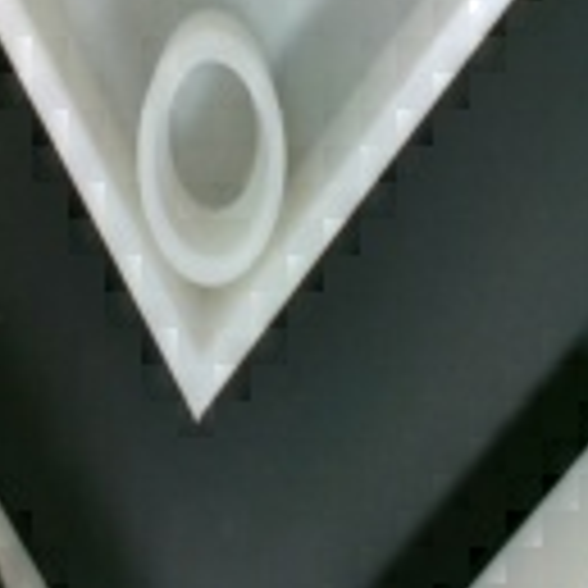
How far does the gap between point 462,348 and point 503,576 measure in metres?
0.037

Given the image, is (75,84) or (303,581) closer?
(75,84)

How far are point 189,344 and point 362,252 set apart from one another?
0.189 feet

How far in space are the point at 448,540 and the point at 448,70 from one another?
3.47 inches

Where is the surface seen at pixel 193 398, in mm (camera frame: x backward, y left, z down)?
(-157, 22, 13)

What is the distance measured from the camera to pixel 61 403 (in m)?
0.193

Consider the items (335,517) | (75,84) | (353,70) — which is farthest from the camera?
(335,517)

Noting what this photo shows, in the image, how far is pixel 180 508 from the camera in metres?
0.202

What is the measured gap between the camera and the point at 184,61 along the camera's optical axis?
15.2cm

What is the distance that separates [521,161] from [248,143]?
0.072 meters

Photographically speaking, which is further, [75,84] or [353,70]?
[353,70]

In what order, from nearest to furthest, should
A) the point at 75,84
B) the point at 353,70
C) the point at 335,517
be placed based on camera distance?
the point at 75,84 → the point at 353,70 → the point at 335,517

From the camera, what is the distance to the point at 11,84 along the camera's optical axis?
0.578 feet

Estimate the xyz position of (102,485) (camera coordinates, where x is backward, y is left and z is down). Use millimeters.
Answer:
(-199, 53, 30)

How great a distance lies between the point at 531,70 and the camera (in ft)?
0.616

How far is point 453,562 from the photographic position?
0.213m

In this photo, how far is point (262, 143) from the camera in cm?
16.1

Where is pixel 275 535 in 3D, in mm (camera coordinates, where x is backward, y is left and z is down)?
(-207, 5, 39)

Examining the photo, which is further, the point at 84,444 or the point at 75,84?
the point at 84,444

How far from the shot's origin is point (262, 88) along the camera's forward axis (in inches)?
6.06

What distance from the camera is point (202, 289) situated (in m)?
0.166

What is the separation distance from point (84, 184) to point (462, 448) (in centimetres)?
11.4

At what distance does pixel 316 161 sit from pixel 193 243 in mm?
35
